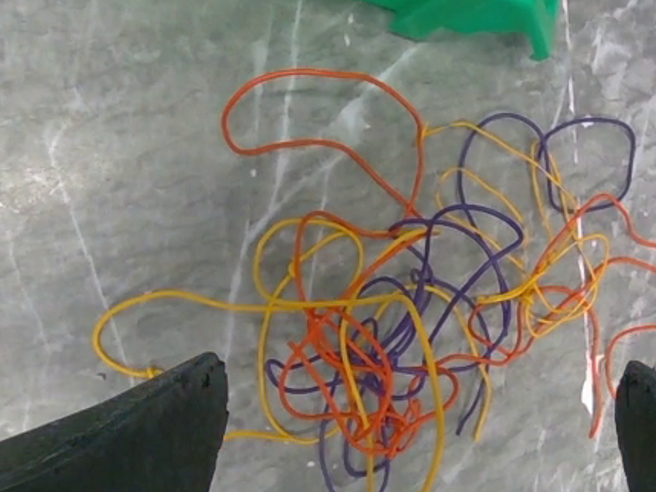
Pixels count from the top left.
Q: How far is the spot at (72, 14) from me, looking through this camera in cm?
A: 25.5 cm
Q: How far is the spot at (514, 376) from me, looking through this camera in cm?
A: 31.2 cm
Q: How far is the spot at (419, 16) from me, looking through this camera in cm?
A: 25.5 cm
